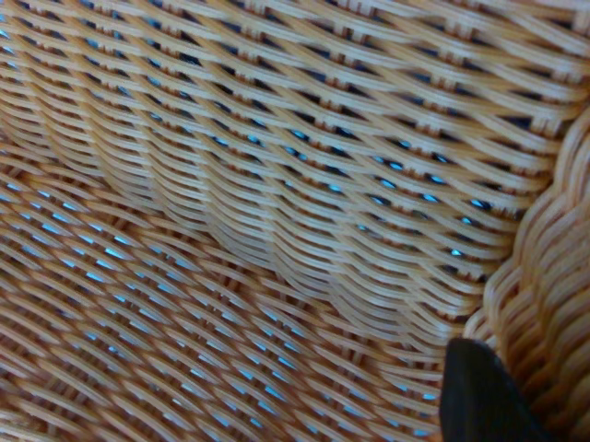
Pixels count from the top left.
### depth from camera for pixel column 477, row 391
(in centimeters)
10.0 centimeters

